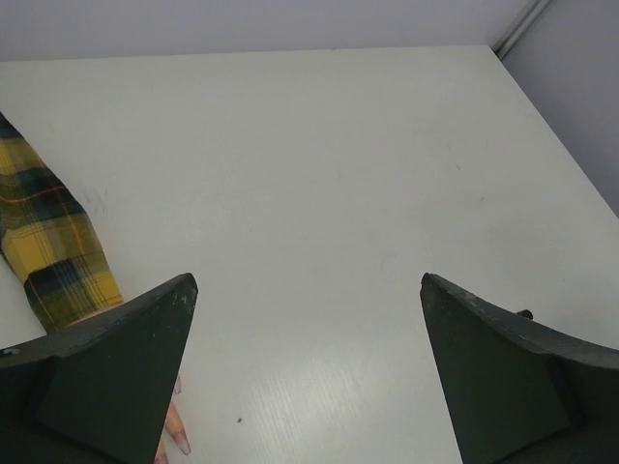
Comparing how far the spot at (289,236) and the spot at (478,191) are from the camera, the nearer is the spot at (289,236).
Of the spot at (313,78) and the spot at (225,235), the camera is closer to the spot at (225,235).
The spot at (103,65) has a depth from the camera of 20 inches.
